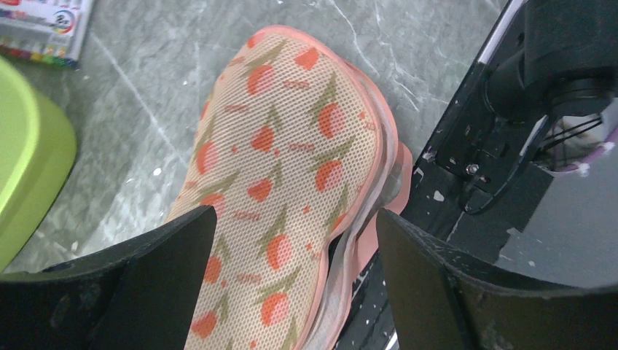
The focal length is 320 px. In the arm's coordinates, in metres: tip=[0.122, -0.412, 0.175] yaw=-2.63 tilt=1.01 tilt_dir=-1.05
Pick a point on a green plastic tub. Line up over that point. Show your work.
Green plastic tub: pixel (37, 134)
Spot straight below the gripper: (302, 215)
Error right in the picture: about -0.211 m
Error up in the picture: about 0.060 m
Picture right, in the arm's axes = (cos(yaw), sin(yaw)) = (cos(-2.63), sin(-2.63)) = (-0.872, -0.490)
Picture up, in the arm's axes = (-sin(yaw), cos(yaw)) = (0.490, -0.872)
Move = error right * picture right + error up * picture up = -0.211 * (-0.872, -0.490) + 0.060 * (0.490, -0.872) = (0.213, 0.051) m
Target = tip + move = (0.122, -0.412) + (0.213, 0.051) = (0.335, -0.361) m
Distance to move = sqrt(0.213^2 + 0.051^2) = 0.219 m
Lined up to begin with (within 0.02 m)? 0.219 >= 0.02, so no
